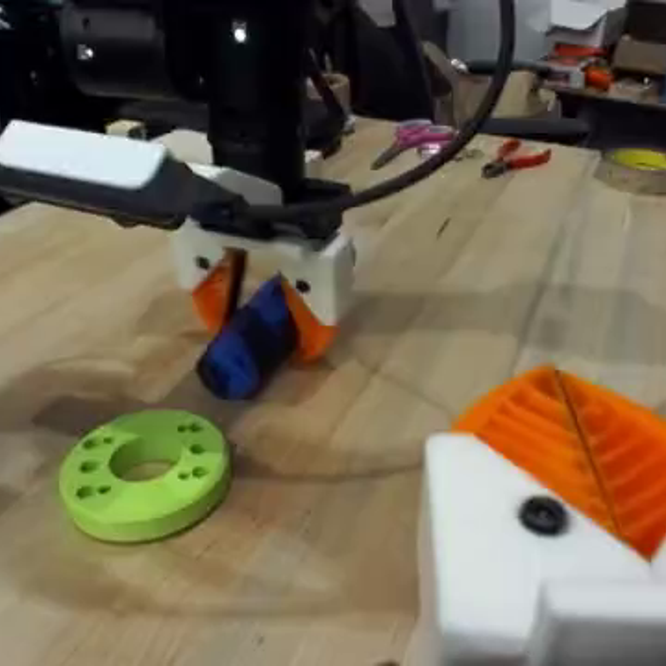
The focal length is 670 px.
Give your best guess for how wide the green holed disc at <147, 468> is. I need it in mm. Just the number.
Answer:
88
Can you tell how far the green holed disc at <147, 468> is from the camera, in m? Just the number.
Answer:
0.387
